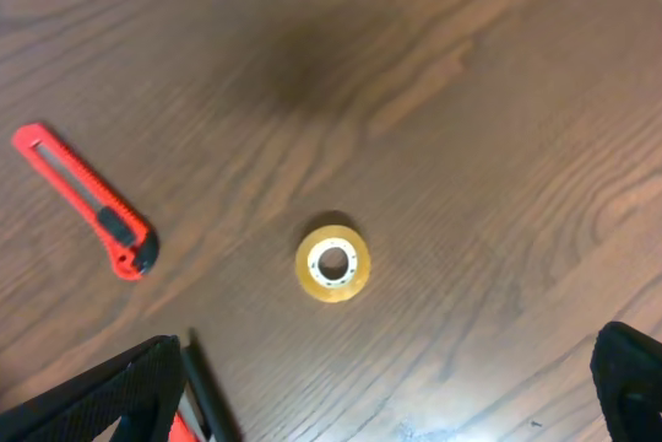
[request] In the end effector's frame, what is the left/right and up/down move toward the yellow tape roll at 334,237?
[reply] Left by 0.03 meters, down by 0.06 meters
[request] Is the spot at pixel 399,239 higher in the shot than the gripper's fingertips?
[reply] Yes
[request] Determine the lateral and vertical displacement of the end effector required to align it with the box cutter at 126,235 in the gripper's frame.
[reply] Left by 0.19 meters, down by 0.06 meters
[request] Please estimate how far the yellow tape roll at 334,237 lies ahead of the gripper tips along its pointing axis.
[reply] 0.19 meters
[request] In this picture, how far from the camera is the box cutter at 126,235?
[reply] 0.30 meters
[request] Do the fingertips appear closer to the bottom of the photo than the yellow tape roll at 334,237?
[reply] Yes
